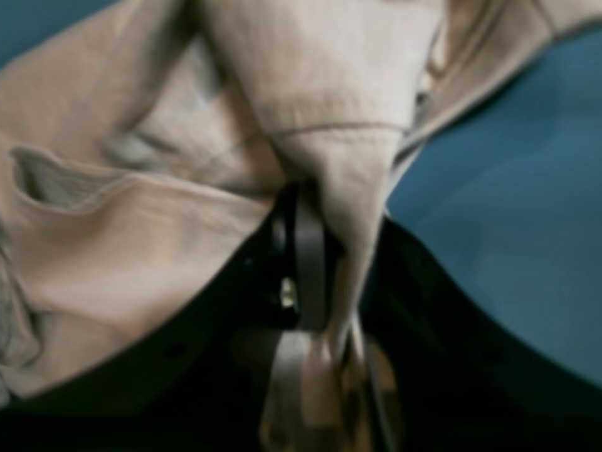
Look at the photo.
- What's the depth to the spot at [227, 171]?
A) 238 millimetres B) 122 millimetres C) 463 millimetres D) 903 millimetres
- B
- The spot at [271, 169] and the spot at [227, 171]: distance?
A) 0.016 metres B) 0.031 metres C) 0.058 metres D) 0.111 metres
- A
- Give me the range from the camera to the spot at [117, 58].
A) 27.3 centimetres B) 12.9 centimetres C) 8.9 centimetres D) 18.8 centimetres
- B
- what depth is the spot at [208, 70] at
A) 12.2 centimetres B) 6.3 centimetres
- A
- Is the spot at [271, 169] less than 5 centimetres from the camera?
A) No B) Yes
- A
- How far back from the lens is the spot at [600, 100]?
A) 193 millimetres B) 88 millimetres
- B
